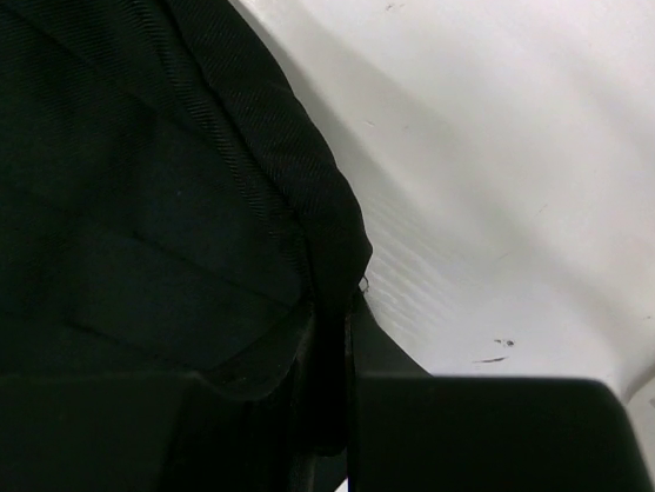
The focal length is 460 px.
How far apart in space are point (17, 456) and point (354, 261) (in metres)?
0.119

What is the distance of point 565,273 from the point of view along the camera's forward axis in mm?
207

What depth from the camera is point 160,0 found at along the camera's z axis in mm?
150

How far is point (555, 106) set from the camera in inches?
6.98

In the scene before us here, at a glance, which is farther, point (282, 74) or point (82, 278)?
point (82, 278)

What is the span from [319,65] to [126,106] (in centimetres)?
7.2

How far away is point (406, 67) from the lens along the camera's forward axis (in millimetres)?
169

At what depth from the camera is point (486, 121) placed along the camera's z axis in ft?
0.585

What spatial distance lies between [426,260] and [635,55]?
11.6 centimetres

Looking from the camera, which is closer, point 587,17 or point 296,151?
point 296,151

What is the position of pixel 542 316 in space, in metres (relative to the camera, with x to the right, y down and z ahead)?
(0.103, 0.033, 0.215)

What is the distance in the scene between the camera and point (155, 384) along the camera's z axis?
0.115ft

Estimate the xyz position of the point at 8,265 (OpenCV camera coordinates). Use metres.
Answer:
(-0.123, 0.007, 0.184)

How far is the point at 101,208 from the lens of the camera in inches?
7.19

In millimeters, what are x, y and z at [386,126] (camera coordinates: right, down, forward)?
(23, -46, 177)

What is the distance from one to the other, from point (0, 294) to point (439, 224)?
0.583 ft

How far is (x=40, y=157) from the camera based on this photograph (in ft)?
0.568

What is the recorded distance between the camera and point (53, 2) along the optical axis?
0.155 metres

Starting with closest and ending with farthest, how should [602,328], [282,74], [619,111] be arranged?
[282,74]
[619,111]
[602,328]

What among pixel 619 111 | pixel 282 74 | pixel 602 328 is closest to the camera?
pixel 282 74

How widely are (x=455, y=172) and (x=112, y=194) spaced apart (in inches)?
5.34

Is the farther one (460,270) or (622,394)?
(622,394)

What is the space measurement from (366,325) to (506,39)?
12.7 cm
